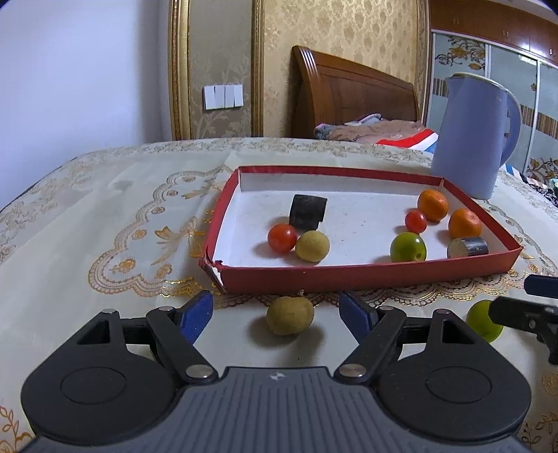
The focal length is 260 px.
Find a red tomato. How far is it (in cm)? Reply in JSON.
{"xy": [281, 236], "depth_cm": 22.4}
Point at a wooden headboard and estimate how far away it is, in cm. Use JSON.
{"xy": [340, 90], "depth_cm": 125.5}
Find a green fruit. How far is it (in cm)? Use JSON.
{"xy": [407, 246], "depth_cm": 20.1}
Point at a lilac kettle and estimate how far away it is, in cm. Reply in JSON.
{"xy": [471, 151], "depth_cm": 35.9}
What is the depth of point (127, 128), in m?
0.751
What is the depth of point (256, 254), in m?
0.232
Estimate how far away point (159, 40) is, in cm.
65.4
